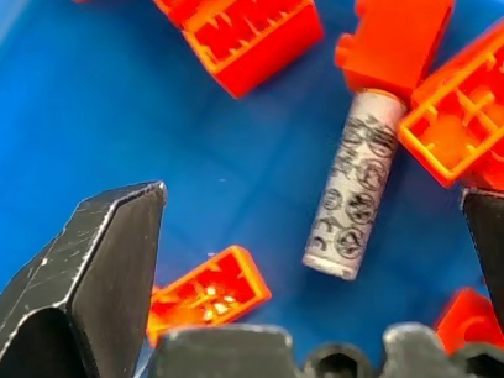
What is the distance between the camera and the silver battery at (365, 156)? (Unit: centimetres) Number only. 12
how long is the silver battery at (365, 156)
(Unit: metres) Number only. 0.05
